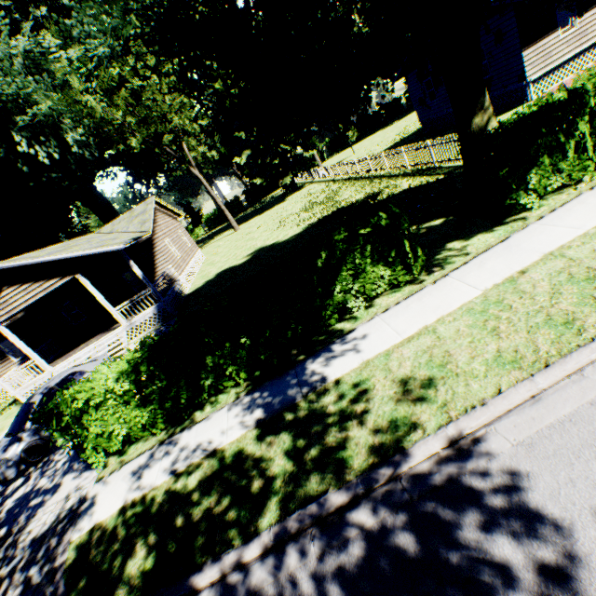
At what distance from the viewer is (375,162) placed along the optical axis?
20.5 m

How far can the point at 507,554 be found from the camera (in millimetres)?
2785

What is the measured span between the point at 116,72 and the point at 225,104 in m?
13.4

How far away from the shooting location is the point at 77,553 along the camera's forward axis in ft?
17.8

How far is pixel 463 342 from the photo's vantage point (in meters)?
4.93

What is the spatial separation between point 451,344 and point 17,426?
45.0ft

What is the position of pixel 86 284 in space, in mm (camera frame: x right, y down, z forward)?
(-10992, -701, 15461)

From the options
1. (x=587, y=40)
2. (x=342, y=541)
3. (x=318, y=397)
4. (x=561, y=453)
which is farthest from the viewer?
(x=587, y=40)

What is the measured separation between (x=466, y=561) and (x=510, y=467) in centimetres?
109

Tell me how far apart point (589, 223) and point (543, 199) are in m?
2.02

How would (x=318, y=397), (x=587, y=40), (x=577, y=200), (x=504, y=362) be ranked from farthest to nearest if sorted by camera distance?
(x=587, y=40)
(x=577, y=200)
(x=318, y=397)
(x=504, y=362)

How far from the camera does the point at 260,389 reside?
266 inches

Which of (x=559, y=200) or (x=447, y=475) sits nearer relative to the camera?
(x=447, y=475)

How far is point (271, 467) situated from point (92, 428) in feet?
16.0

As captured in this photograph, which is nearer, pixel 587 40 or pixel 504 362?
pixel 504 362

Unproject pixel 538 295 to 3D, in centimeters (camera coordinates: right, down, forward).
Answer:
(398, -4, 493)

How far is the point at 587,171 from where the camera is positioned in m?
7.37

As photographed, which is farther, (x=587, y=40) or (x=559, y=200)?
(x=587, y=40)

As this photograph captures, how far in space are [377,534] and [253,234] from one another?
2580 cm

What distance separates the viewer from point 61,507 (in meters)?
7.07

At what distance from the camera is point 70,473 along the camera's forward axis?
8211 millimetres

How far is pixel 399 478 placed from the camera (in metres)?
3.83

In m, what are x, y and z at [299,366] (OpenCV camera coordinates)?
(0.03, 1.54, 6.72)
